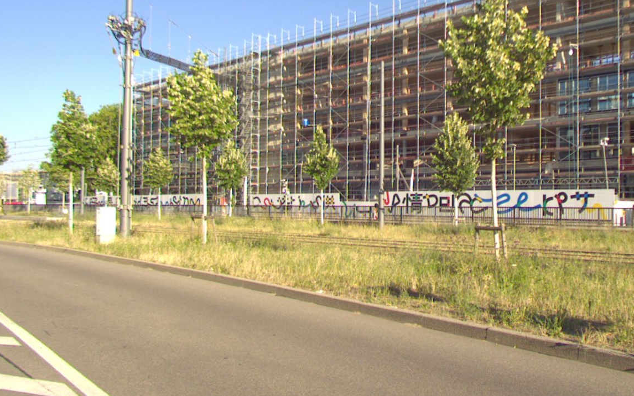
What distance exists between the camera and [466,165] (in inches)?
1078

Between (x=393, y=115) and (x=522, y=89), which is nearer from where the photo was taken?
(x=522, y=89)

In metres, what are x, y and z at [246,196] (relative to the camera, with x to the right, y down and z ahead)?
(-9.08, -0.17, 74.11)

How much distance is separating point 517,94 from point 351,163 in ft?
186

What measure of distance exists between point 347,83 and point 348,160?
29.2 feet

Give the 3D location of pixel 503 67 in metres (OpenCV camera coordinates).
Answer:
(3.40, -2.30, 9.71)

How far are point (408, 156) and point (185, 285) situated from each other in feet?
187

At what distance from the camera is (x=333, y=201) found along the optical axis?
58.1 m

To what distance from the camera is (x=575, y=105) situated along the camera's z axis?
4404 cm

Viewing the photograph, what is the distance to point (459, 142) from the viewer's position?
27847 mm

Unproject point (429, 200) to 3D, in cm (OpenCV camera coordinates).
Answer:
(937, 20, 4509)

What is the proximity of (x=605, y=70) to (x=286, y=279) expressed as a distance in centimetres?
3958

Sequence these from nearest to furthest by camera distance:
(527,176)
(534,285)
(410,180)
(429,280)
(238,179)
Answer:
1. (534,285)
2. (429,280)
3. (238,179)
4. (527,176)
5. (410,180)

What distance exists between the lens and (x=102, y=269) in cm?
1343

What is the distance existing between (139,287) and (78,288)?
41.0 inches

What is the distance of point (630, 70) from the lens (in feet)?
132

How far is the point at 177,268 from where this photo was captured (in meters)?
12.2

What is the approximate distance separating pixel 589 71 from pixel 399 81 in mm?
18872

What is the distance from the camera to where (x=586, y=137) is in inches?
1644

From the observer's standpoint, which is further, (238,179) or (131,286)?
(238,179)

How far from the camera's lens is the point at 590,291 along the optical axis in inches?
339

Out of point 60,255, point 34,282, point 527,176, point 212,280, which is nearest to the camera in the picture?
point 212,280
